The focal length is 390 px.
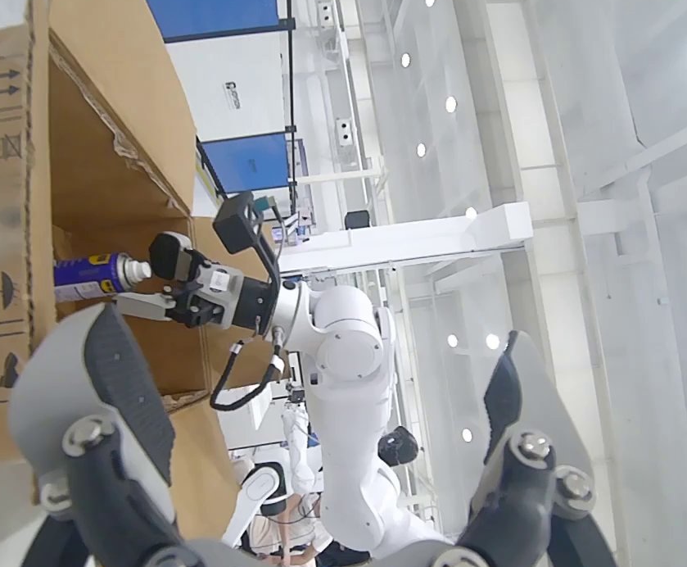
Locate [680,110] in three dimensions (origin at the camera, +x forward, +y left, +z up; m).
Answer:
(3.679, -3.095, 1.596)

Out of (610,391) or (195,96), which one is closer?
(195,96)

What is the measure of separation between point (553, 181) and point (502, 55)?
5.572ft

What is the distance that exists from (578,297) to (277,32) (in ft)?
14.343

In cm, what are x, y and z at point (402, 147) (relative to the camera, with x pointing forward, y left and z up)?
(687.8, -99.1, 229.7)

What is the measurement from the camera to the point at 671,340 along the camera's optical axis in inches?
158.53

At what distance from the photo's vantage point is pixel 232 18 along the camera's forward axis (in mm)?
2628

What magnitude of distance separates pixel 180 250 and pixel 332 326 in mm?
195

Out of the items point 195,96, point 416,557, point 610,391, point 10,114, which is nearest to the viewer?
point 416,557

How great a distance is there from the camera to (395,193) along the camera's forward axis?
268.91 inches

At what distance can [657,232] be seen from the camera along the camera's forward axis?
4.111 m

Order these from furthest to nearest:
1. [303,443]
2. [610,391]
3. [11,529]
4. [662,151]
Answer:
[610,391]
[662,151]
[303,443]
[11,529]

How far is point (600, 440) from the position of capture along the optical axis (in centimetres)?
476.5

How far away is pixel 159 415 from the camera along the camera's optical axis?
0.103m

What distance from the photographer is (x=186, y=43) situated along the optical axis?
2801mm

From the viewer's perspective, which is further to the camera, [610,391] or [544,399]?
[610,391]

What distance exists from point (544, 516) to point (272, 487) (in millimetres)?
2136

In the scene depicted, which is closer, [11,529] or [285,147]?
[11,529]

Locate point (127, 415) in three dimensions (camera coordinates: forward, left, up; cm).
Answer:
(8.6, 5.1, -3.1)

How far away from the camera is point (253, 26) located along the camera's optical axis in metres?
2.717

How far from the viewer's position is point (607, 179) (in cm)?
455.5

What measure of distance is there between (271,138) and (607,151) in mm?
3659

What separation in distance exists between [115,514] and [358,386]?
1.283ft
